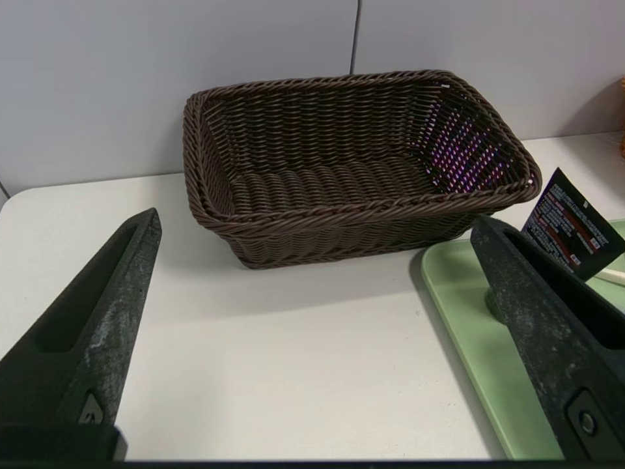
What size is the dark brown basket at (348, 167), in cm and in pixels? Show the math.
Physical span: about 29.5 cm
Edge pixels: (186, 183), (523, 146)
Span in the image = sqrt((523 - 186)^2 + (183 - 146)^2) = 339 px
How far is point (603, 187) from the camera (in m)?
0.49
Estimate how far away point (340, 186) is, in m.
0.47
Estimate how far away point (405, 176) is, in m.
0.48
